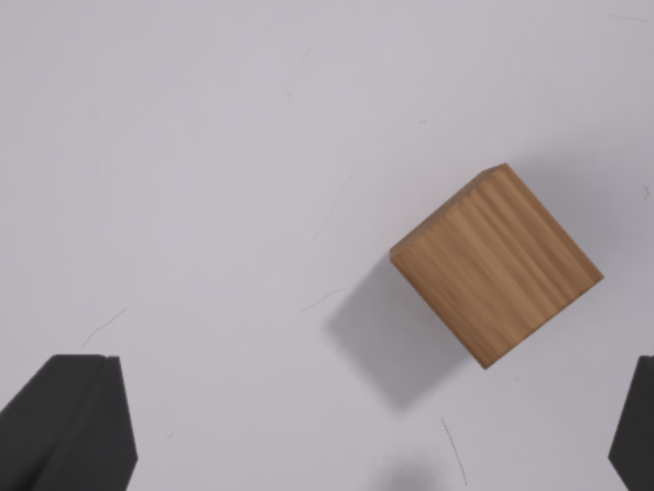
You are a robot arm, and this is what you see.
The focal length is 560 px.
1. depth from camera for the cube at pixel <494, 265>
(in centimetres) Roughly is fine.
Approximately 12 centimetres.
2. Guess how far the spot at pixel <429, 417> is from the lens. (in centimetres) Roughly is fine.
It's about 15 centimetres away.
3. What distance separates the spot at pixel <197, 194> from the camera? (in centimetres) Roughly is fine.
Its depth is about 16 centimetres.
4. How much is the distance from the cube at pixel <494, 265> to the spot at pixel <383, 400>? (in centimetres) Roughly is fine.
Estimated: 6 centimetres.
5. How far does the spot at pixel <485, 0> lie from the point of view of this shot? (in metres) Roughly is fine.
Somewhere near 0.14 metres.
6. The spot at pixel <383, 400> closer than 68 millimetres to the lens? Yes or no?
no
